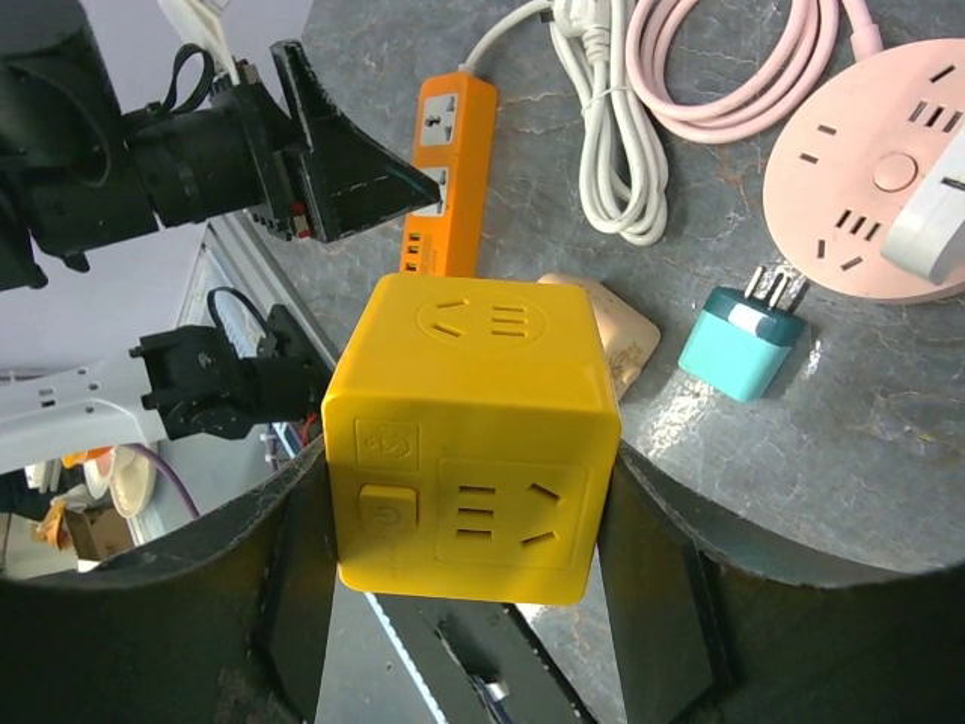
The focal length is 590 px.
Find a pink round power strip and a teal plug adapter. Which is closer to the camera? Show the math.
Pink round power strip: at (867, 159), depth: about 23.9 cm
Teal plug adapter: at (739, 344), depth: about 27.7 cm
Depths: 23.9 < 27.7
Closer to the camera: pink round power strip
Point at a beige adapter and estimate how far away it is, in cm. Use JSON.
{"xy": [621, 331], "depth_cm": 29.9}
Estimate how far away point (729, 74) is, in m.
0.305
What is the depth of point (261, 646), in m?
0.088
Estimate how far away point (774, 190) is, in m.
0.263
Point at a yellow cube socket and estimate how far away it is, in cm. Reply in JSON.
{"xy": [471, 430], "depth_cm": 11.5}
